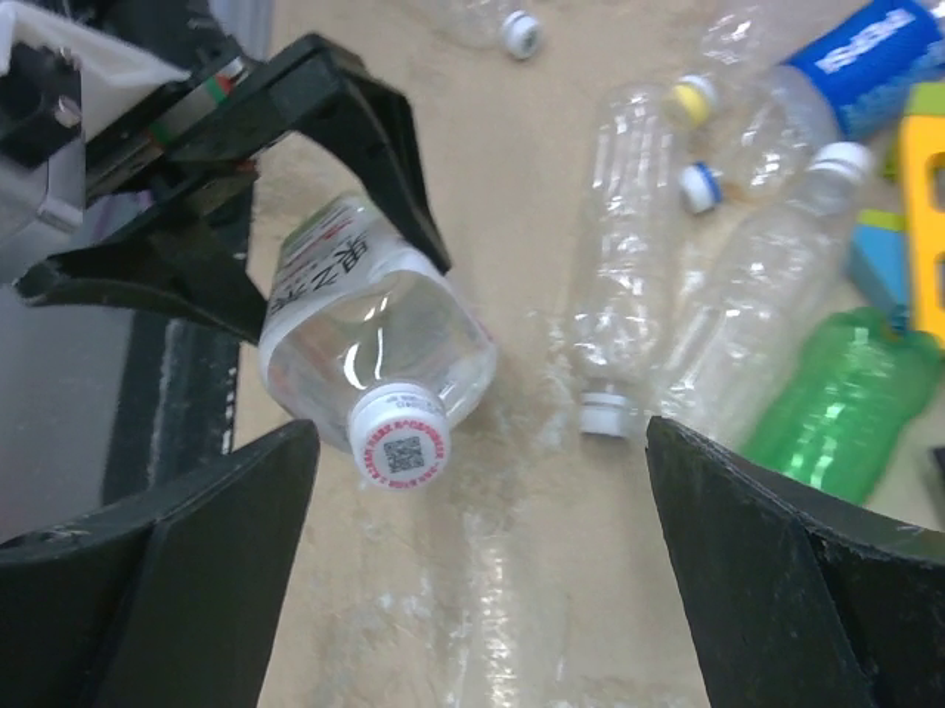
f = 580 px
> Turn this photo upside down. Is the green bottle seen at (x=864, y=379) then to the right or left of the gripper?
left
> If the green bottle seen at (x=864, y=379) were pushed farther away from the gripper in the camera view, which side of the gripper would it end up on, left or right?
right
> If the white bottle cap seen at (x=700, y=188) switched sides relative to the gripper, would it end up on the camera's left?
yes
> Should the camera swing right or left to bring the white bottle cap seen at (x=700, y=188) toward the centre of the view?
right
